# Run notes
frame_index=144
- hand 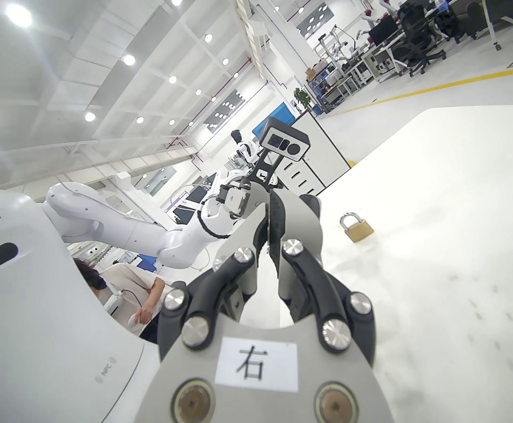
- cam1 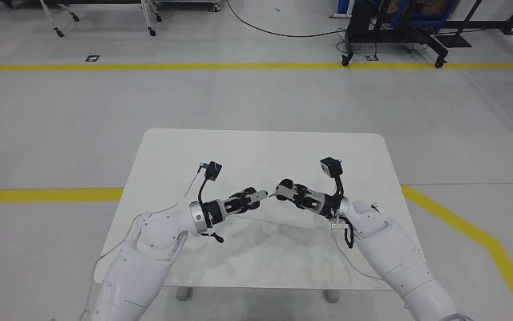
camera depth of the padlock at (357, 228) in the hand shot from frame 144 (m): 0.36
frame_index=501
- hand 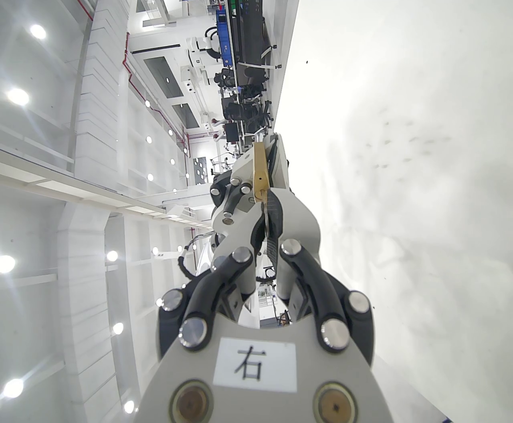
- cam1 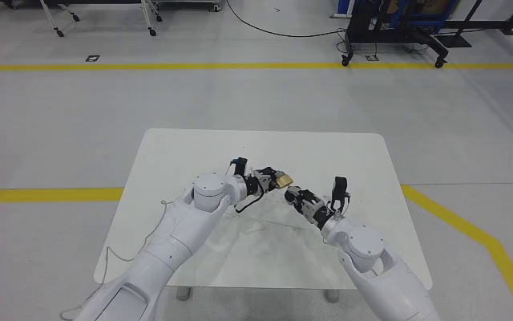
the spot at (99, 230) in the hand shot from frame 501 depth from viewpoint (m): 3.07
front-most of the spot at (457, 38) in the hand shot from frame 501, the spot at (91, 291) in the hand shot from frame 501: spot at (457, 38) in the hand shot from frame 501
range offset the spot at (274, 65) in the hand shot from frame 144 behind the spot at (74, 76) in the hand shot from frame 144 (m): 3.05
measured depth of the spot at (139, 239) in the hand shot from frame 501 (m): 4.13
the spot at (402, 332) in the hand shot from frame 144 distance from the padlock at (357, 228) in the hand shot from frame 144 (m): 0.18
